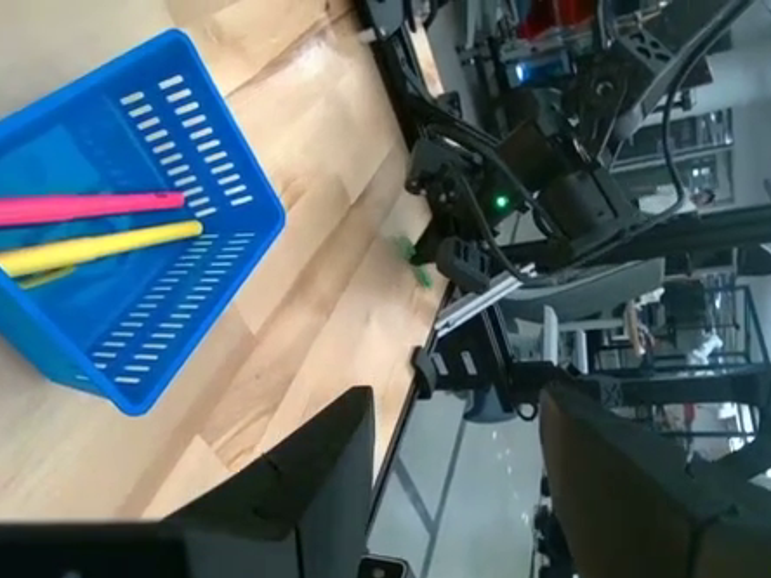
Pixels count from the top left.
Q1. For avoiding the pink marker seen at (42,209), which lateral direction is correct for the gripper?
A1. Right

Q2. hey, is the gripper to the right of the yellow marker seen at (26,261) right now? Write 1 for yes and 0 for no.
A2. 1

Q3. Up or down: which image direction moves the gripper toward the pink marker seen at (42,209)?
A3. Up

